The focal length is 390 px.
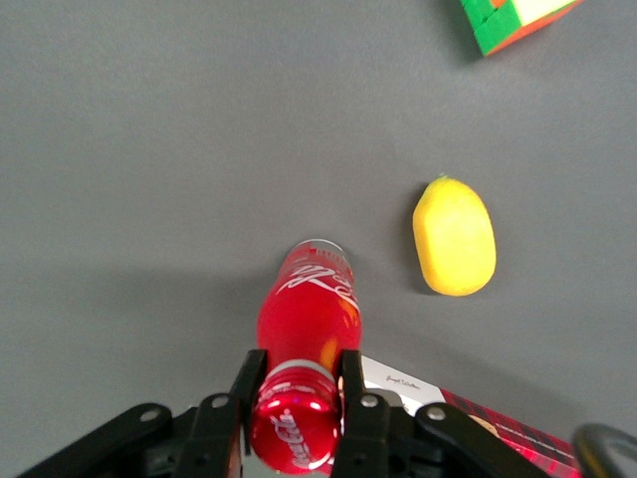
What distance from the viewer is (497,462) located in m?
0.082

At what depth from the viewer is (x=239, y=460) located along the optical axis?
0.370 ft

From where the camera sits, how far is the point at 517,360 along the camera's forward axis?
0.310 meters

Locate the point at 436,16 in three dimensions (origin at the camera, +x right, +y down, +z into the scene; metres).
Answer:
(0.079, -0.156, 0.267)

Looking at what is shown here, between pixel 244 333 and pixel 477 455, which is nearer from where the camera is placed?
pixel 477 455

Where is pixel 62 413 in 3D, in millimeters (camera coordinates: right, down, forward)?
(-218, 145, 317)

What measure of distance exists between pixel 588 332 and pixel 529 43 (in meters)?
0.228

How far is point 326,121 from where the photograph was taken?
10.95 inches

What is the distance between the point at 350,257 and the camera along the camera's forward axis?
0.968 ft

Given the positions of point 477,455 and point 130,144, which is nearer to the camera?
point 477,455

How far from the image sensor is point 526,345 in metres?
0.308

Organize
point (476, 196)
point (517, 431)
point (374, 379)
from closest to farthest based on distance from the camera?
1. point (476, 196)
2. point (374, 379)
3. point (517, 431)

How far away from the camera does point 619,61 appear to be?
10.71 inches

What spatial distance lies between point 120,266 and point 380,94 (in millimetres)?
235

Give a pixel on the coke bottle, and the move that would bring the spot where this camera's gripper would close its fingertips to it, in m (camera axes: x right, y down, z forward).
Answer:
[307,319], offset (0.003, -0.020, 0.007)

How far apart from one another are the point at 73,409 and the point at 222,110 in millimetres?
275

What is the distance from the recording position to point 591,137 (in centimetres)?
28.1
